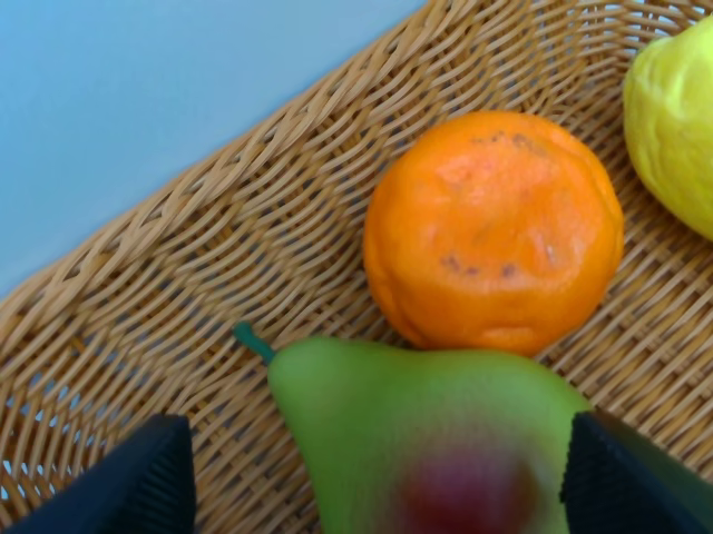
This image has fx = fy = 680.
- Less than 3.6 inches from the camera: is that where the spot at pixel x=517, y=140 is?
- Nope
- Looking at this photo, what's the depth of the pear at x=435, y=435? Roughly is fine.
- Looks like 15 centimetres.
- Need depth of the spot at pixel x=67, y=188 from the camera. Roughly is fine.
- The depth is 17 centimetres.
